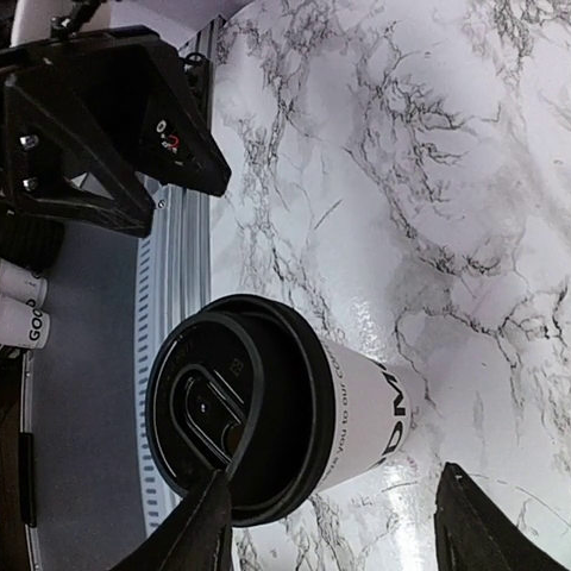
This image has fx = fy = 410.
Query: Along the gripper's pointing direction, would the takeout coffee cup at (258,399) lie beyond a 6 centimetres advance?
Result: no
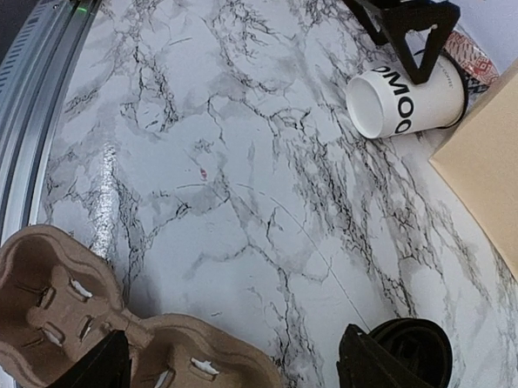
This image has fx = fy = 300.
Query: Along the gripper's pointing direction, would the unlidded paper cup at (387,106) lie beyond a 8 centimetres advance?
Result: yes
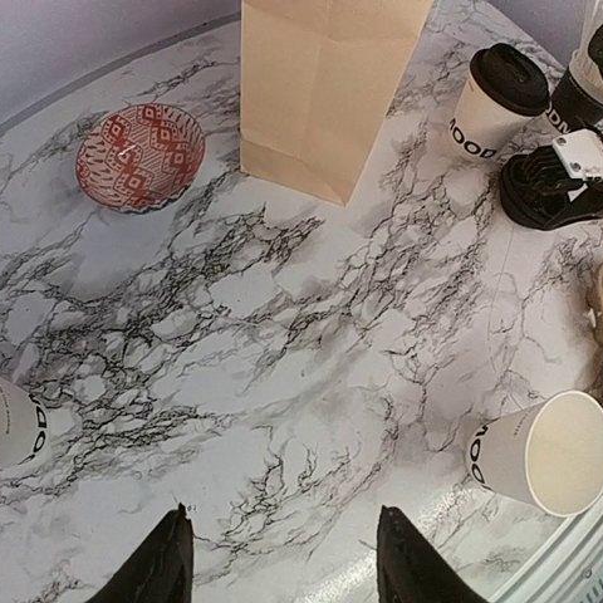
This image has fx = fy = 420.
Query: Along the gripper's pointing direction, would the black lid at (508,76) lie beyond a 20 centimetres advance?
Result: yes
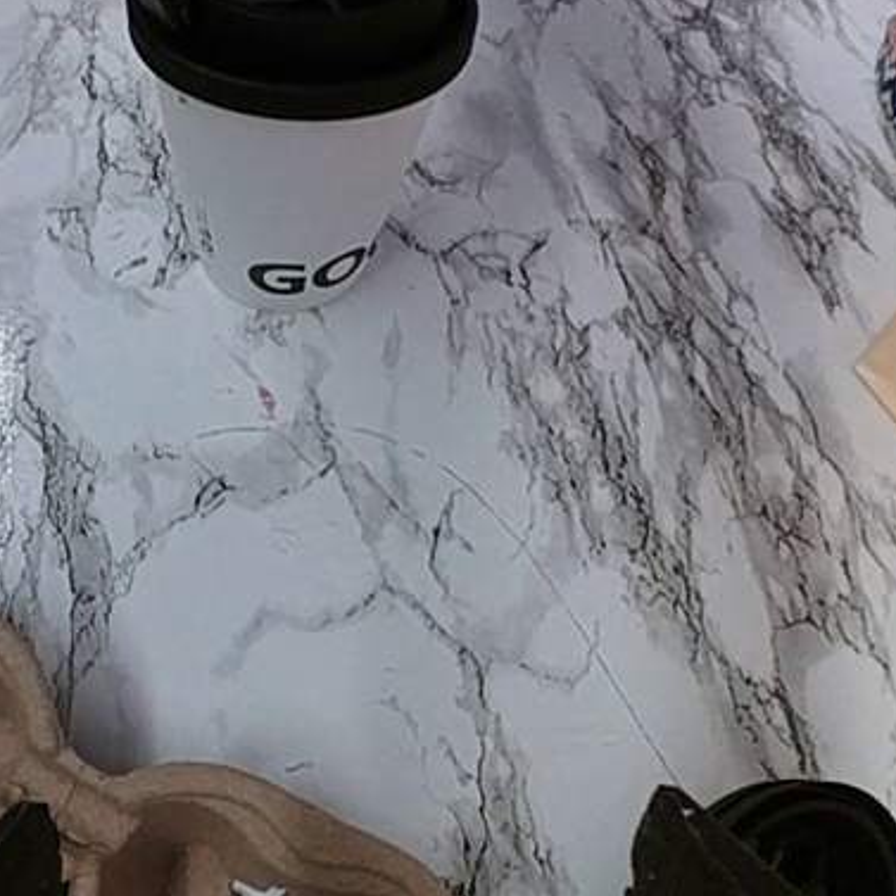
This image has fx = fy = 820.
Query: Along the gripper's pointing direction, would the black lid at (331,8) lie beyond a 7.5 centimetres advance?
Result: yes
